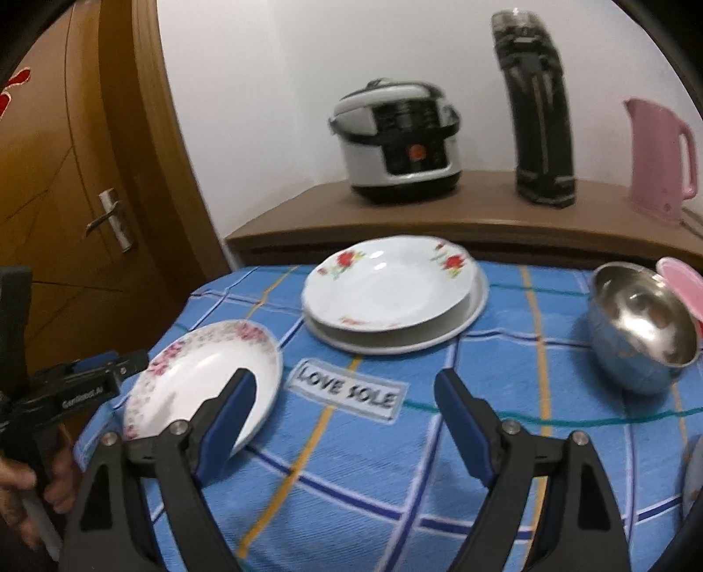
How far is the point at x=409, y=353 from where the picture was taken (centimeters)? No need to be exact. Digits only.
22

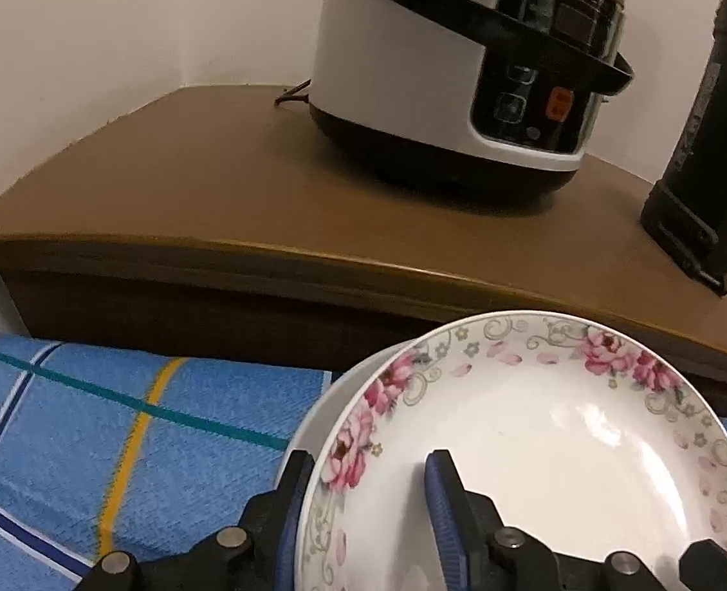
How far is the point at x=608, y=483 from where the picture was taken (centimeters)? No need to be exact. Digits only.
12

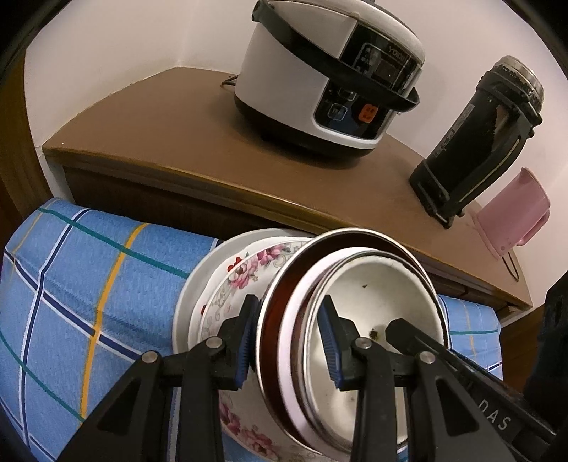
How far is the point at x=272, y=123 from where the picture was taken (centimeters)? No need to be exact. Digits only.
20

